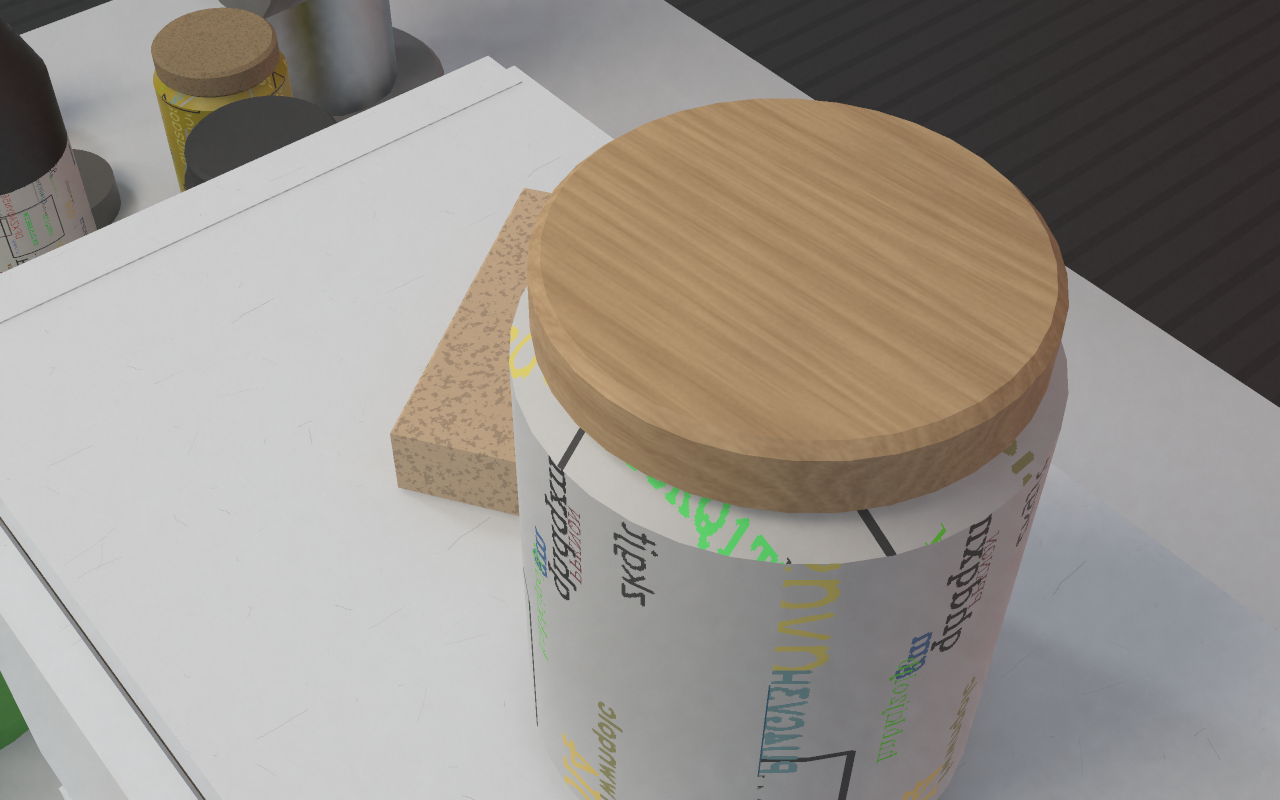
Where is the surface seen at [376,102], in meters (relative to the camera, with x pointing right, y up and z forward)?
(-0.161, 0.182, 0.967)

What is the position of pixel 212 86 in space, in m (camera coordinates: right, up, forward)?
(-0.219, 0.160, 0.807)

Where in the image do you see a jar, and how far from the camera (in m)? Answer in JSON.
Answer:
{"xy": [778, 451], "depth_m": 0.214}

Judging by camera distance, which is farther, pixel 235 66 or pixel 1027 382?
pixel 235 66

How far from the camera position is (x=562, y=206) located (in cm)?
24.7

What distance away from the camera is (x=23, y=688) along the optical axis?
1.379ft

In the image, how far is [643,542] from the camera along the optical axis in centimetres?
23.1

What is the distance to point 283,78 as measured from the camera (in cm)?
83.5

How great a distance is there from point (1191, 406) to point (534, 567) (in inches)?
25.82

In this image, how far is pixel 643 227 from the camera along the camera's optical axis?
0.801ft

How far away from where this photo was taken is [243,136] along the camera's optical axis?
78.1 centimetres

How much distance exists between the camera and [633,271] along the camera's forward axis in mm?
237

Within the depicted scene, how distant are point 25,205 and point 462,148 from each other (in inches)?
14.30

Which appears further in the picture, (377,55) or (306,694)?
(377,55)

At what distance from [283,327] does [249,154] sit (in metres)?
0.396

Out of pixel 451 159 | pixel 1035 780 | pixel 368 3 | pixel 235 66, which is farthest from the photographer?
pixel 368 3

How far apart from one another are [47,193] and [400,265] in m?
0.389

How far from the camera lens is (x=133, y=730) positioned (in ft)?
1.122
